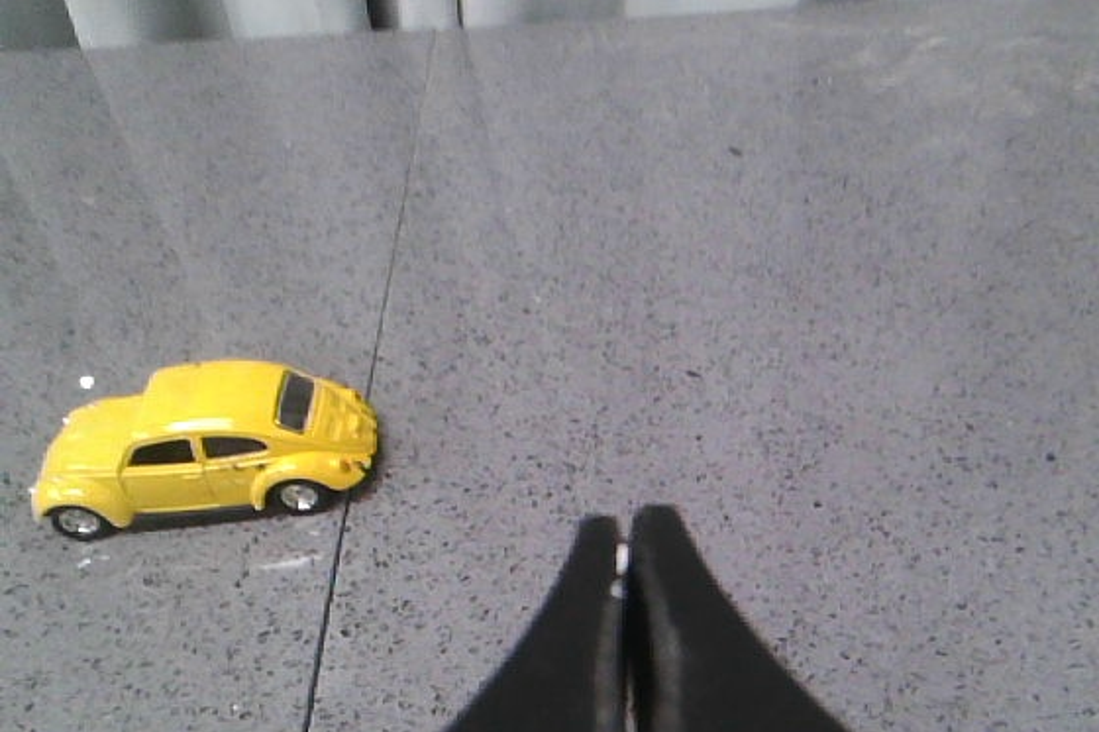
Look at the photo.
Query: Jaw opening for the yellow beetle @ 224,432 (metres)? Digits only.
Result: 0.048
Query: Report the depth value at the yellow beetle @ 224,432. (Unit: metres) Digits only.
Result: 0.303
